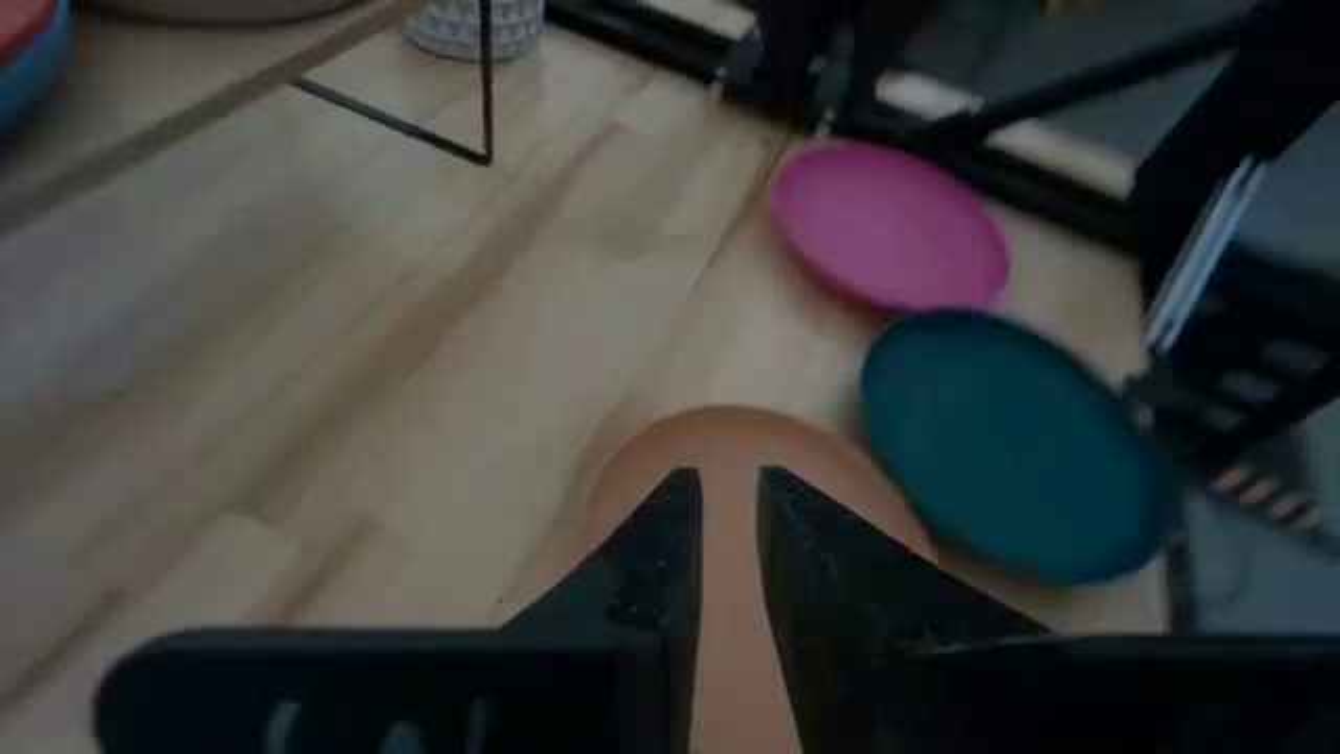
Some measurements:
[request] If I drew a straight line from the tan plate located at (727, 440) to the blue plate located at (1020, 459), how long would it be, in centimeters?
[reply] 19.7 cm
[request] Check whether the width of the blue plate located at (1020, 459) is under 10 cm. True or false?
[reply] false
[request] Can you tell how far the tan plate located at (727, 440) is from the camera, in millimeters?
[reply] 410 mm
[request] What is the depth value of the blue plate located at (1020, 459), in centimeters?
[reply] 44.0 cm
